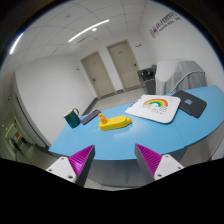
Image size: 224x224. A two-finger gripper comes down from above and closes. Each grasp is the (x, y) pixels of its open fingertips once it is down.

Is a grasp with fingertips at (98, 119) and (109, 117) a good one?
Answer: Yes

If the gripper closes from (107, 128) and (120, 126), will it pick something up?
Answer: No

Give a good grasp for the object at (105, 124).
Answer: [[98, 122], [108, 116]]

